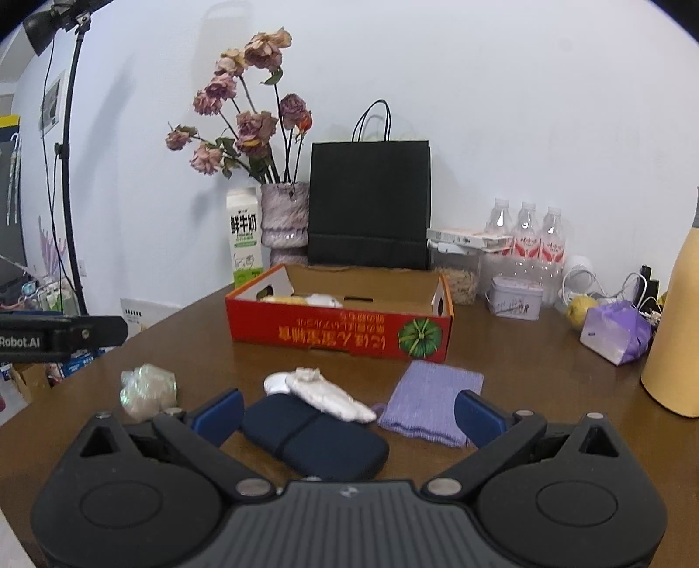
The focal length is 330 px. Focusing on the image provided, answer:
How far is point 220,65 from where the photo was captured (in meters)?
0.47

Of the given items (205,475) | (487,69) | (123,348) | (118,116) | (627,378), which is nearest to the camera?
(205,475)

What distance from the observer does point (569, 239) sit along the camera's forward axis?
595 millimetres

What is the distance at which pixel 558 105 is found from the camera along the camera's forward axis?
1.612ft

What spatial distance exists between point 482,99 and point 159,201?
100.0 centimetres

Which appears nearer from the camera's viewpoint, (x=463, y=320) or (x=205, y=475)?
(x=205, y=475)

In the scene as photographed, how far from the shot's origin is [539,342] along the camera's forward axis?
0.47 m

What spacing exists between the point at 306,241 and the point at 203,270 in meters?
0.45

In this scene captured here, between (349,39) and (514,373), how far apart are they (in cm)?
79.5

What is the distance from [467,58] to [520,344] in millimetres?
617

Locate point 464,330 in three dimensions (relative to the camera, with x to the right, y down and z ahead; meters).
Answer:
(0.193, 0.025, 0.526)

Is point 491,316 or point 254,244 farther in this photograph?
point 254,244

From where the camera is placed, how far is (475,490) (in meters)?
0.06

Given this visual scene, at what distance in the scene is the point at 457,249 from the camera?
0.58 m

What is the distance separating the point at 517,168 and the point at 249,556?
0.75 m

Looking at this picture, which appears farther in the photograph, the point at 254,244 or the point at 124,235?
the point at 124,235

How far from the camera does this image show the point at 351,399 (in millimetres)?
325

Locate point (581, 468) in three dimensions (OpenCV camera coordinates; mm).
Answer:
(51, 34, 52)

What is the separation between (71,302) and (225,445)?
1.74m

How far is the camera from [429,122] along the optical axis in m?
0.61

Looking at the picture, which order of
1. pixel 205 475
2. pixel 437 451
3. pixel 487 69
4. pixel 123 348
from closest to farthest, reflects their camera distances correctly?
pixel 205 475 < pixel 437 451 < pixel 123 348 < pixel 487 69

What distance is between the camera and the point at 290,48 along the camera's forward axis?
614 mm

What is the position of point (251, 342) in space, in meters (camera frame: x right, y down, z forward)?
(-0.150, 0.041, 0.477)
